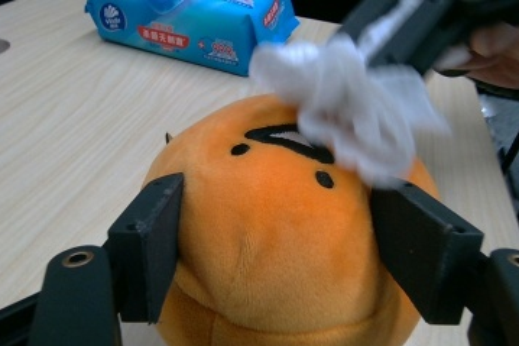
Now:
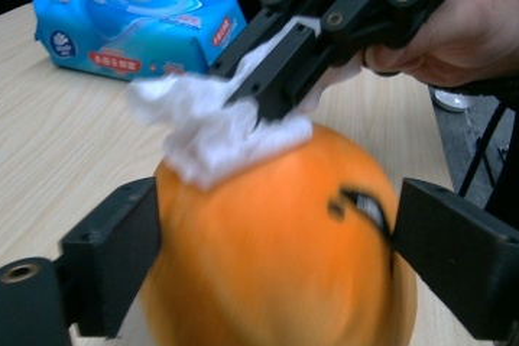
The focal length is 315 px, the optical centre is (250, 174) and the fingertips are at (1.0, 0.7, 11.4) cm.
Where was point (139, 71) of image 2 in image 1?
[187, 48]
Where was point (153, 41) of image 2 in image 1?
[205, 17]
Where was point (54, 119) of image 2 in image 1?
[102, 88]
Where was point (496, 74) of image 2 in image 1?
out of view
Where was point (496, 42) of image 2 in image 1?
out of view
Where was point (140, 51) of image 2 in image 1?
[190, 27]
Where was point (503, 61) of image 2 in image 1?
out of view
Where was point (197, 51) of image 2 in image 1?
[249, 29]
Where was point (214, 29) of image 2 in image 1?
[265, 10]
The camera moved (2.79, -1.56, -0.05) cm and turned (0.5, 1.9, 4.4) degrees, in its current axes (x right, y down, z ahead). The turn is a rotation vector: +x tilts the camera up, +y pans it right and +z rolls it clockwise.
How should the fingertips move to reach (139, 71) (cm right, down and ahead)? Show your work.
In image 1: (187, 48)
Lens distortion: small
With the camera's turn undone = (187, 48) rotated by (-0.5, -1.9, -4.4) degrees = (167, 56)
Disparity in x = 167 − 139 = 28 px
Pixels from centre = 167 − 250 = -83 px
Depth = (focal length × move right − pixels from centre × move ahead) ÷ disparity = (315 × 2.79 − (-83) × (-0.05)) ÷ 28 = (878.85 − 4.15) ÷ 28 = 874.7 ÷ 28 = 31.2 cm
Right of the camera = (x − centre x) × depth ÷ focal length = (139 − 250) × 31.2 ÷ 315 = -11.0 cm
Down from the camera = (y − centre y) × depth ÷ focal length = (71 − 174) × 31.2 ÷ 315 = -10.2 cm
Offset = (right, down, depth) − fingertips = (-11.0, -10.2, 31.2) − (1.0, 0.7, 11.4) = (-12.0, -10.9, 19.8) cm
Between the fingers? no
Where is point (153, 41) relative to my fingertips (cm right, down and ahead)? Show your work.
In image 1: (205, 17)
Lens distortion: small
With the camera's turn undone = (205, 17) rotated by (-0.5, -1.9, -4.4) degrees = (183, 24)
Disparity in x = 183 − 153 = 30 px
Pixels from centre = 183 − 250 = -67 px
Depth = (focal length × move right − pixels from centre × move ahead) ÷ disparity = (315 × 2.79 − (-67) × (-0.05)) ÷ 30 = (878.85 − 3.35) ÷ 30 = 875.5 ÷ 30 = 29.2 cm
Right of the camera = (x − centre x) × depth ÷ focal length = (153 − 250) × 29.2 ÷ 315 = -9.0 cm
Down from the camera = (y − centre y) × depth ÷ focal length = (41 − 174) × 29.2 ÷ 315 = -12.3 cm
Offset = (right, down, depth) − fingertips = (-9.0, -12.3, 29.2) − (1.0, 0.7, 11.4) = (-10.0, -13.0, 17.8) cm
Between the fingers? no
